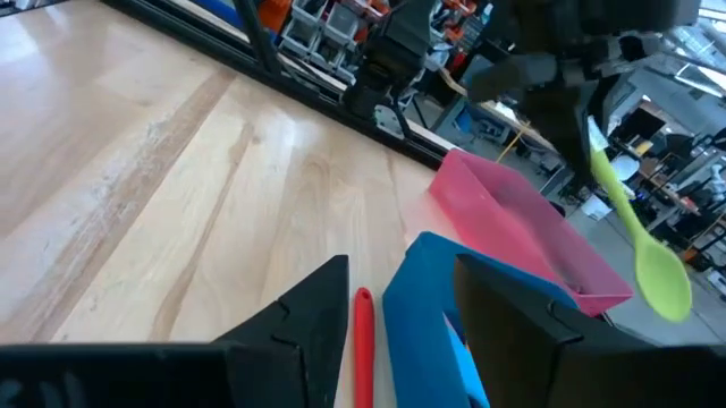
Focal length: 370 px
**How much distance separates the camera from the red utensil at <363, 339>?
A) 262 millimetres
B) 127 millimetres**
A

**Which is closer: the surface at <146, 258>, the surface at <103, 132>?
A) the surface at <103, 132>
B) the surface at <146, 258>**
B

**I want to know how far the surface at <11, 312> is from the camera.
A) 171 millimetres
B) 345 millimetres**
A

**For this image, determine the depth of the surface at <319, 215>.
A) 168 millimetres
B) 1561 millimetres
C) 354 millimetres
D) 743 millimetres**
C

